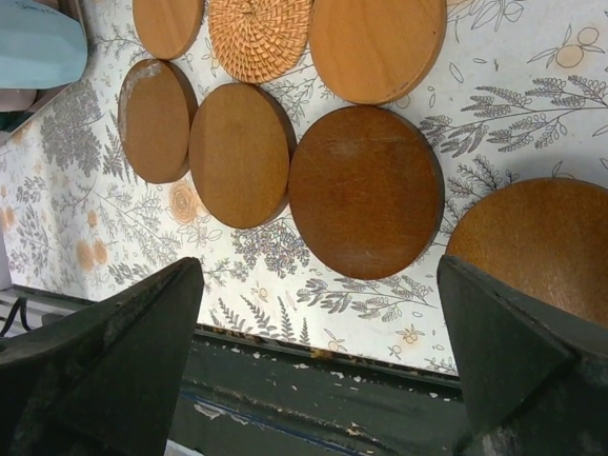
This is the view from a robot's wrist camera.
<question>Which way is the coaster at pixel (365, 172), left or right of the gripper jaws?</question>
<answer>Right</answer>
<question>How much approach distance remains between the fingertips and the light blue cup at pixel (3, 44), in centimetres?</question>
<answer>26.4 cm</answer>
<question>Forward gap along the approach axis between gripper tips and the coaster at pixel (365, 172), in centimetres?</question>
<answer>11.4 cm</answer>
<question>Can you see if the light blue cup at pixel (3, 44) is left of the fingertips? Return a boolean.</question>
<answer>True</answer>
